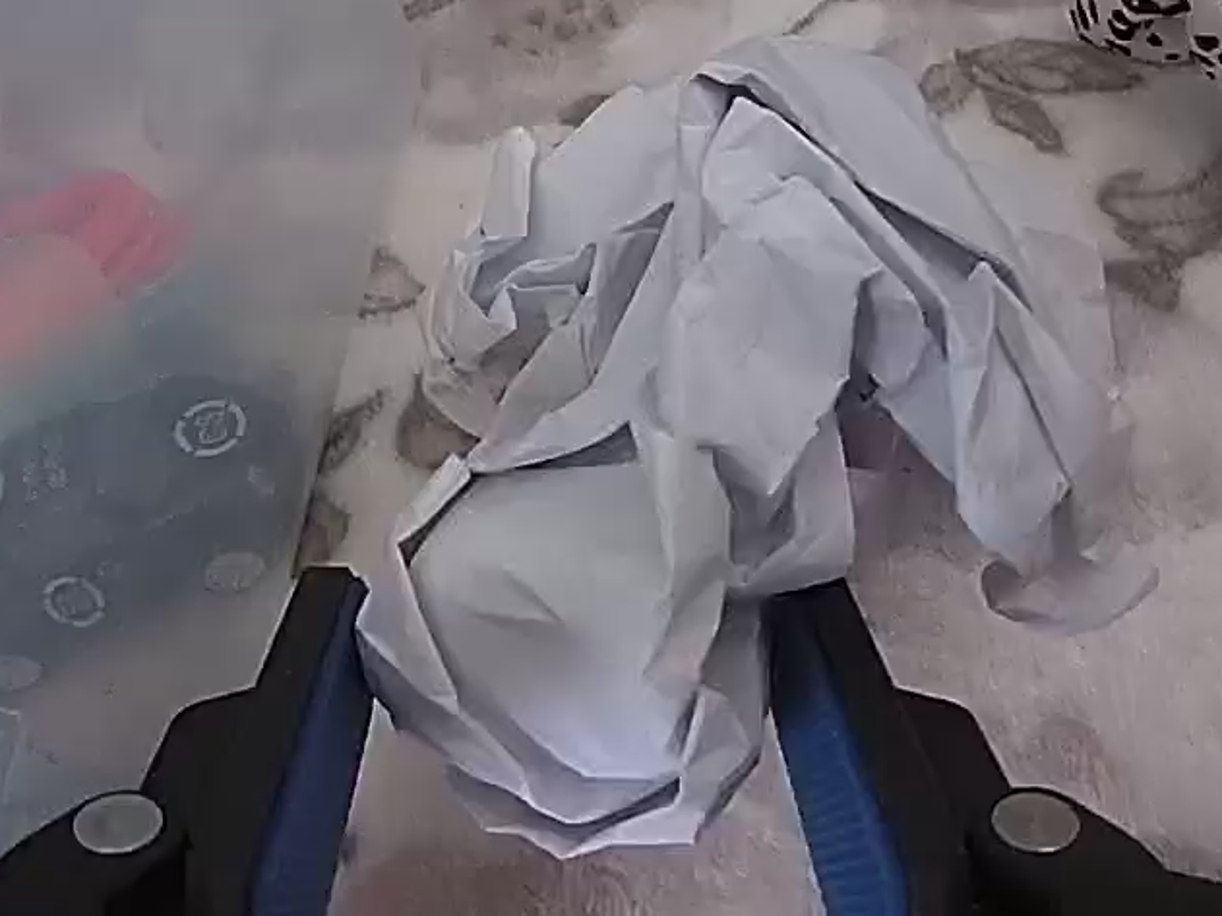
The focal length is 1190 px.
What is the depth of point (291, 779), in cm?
8.5
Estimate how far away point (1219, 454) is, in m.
0.156
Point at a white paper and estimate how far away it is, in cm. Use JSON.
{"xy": [667, 314], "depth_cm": 9.9}
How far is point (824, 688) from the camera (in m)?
0.095
